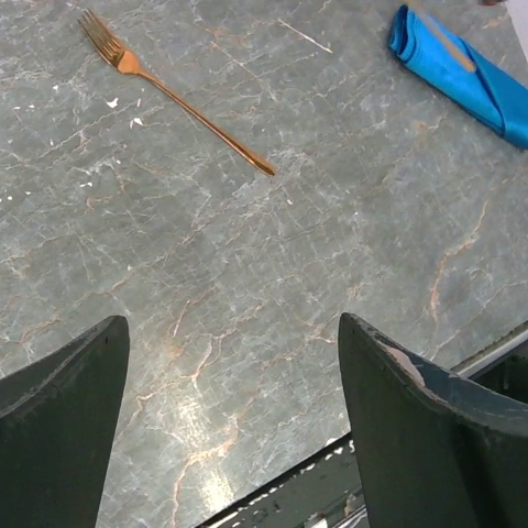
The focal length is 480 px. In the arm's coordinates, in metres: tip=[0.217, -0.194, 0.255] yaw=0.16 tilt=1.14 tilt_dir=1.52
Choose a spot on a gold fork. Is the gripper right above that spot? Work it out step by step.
Gold fork: at (114, 52)
Spot straight below the gripper: (106, 352)
Offset right in the image ≈ -0.008 m
Offset up in the image ≈ 0.254 m
Image right, in the arm's axes = (cos(yaw), sin(yaw)) = (cos(0.16), sin(0.16)) = (0.987, 0.159)
Image up, in the arm's axes = (-sin(yaw), cos(yaw)) = (-0.159, 0.987)
Move = offset right × image right + offset up × image up = -0.008 × (0.987, 0.159) + 0.254 × (-0.159, 0.987) = (-0.048, 0.249) m
Goal = tip + move = (0.217, -0.194) + (-0.048, 0.249) = (0.169, 0.055) m
Distance to move = √((-0.048)² + 0.249²) = 0.254 m
Lined up (within 0.02 m)? 0.254 ≥ 0.02, so no
